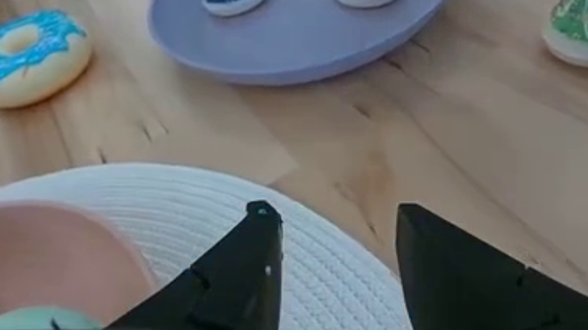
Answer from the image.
Operator: Quick one: depth of pixel column 527, row 302, in millimeters? No need to be exact. Reply in plain English.
Robot: Roughly 65 millimeters.
Operator: Is pixel column 407, row 173 more distant from the camera than 100 millimeters? Write 1 for yes and 0 for no.
Robot: 1
Operator: Judging from the image, how far is pixel column 527, row 302 from pixel column 499, row 170, in millimeters? No need to be exact. Reply in plain English.
Robot: Estimated: 176 millimeters.
Operator: How far does pixel column 370, row 233 sit from pixel column 407, row 173, in millimeters? No need to be exact. Reply in plain English.
Robot: roughly 36 millimeters
Operator: Report the depth value at pixel column 3, row 264. Answer in millimeters. No need to be exact. Reply in plain English.
Robot: 232 millimeters or so.
Operator: camera-to-pixel column 395, row 123 minus camera-to-pixel column 370, row 233, in millimeters? No need to be exact. Reply in plain English.
Robot: Roughly 39 millimeters.
Operator: Would you say pixel column 499, row 170 sits under 500 millimeters away from the camera? Write 1 for yes and 0 for no.
Robot: 1
